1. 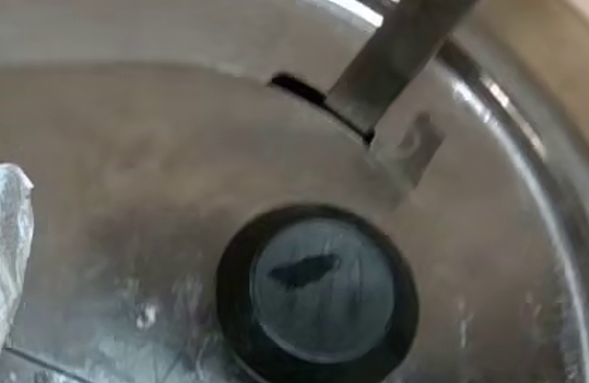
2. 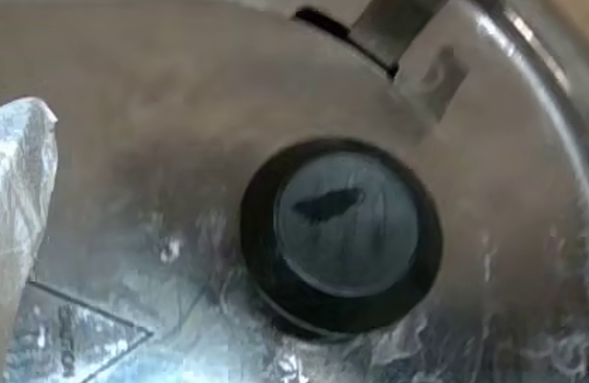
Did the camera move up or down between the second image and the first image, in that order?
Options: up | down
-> up
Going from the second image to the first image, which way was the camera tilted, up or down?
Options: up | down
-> up
